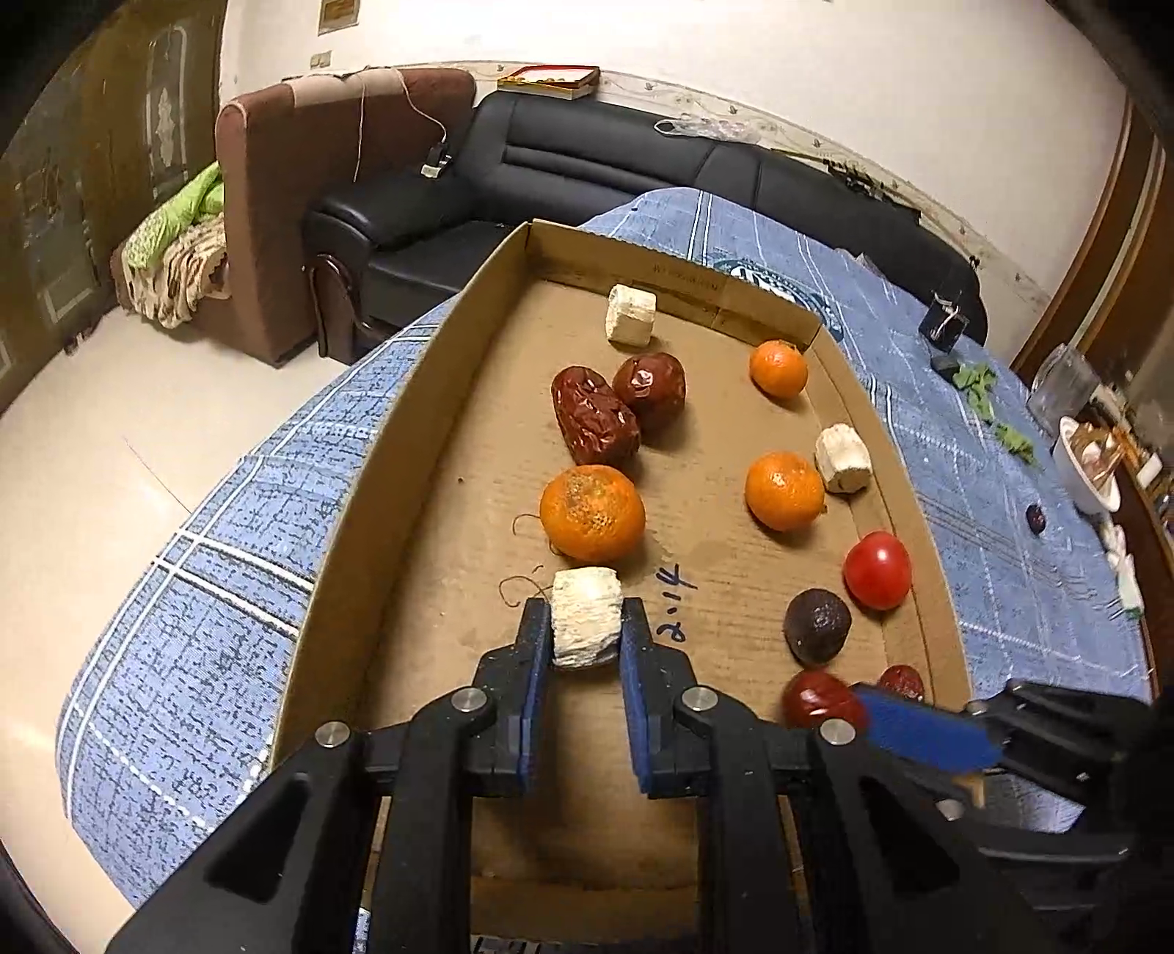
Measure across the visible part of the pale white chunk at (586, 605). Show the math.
True span ≈ 2.8 cm
Opposite edges: (584, 567), (591, 667)
Span in the image = √((591 − 584)² + (667 − 567)²) = 100 px
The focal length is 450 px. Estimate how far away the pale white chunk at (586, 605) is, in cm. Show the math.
Depth = focal length × true span / span in the image = 450 × 2.8 / 100 = 12.6 cm
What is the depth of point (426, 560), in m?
0.13
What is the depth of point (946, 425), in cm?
29.9
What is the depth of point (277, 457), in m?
0.15
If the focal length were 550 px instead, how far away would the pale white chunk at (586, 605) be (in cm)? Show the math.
Depth = focal length × true span / span in the image = 550 × 2.8 / 100 = 15.4 cm
